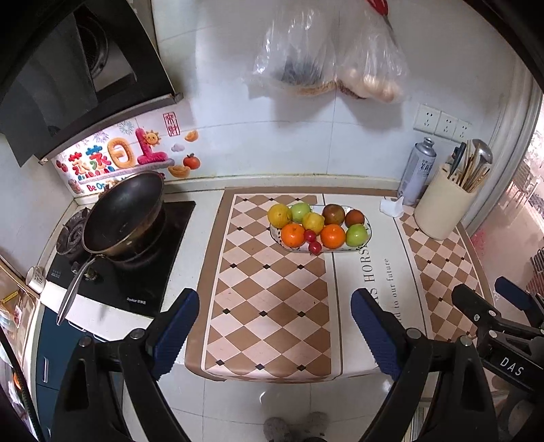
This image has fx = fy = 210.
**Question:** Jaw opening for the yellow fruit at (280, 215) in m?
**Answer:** around 0.060 metres

